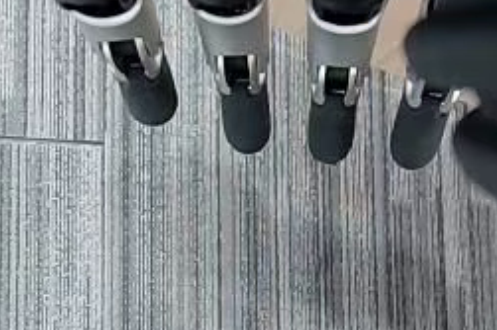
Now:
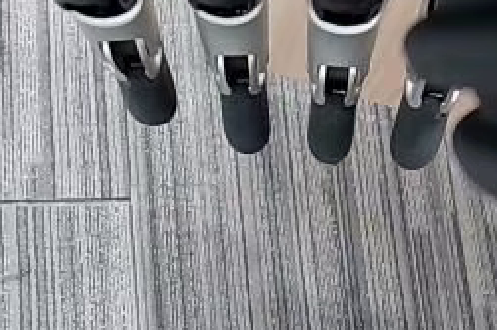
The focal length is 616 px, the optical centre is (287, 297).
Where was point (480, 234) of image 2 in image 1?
[462, 211]
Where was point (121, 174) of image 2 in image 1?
[96, 117]
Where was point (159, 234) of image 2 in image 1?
[131, 183]
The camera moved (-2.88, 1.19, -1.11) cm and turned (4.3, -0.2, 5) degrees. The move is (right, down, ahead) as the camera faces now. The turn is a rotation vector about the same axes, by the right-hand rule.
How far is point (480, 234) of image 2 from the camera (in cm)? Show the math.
In image 1: (462, 211)
Lens distortion: small
Corrected for the turn = (462, 211) rotated by (-4.3, 0.2, -5) degrees = (457, 243)
Disparity in x = 457 − 480 = -23 px
Pixels from centre = 457 − 287 = 170 px
Depth = (focal length × move right − pixels from centre × move ahead) / disparity = (616 × (-2.88) − 170 × (-1.11)) / (-23) = (-1774.08 − (-188.7)) / (-23) = -1585.38 / (-23) = 68.9 cm
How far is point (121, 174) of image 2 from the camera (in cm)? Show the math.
In image 1: (96, 117)
Lens distortion: small
Corrected for the turn = (96, 117) rotated by (-4.3, 0.2, -5) degrees = (89, 183)
Disparity in x = 89 − 121 = -32 px
Pixels from centre = 89 − 287 = -198 px
Depth = (focal length × move right − pixels from centre × move ahead) / disparity = (616 × (-2.88) − (-198) × (-1.11)) / (-32) = (-1774.08 − 219.78) / (-32) = -1993.86 / (-32) = 62.3 cm
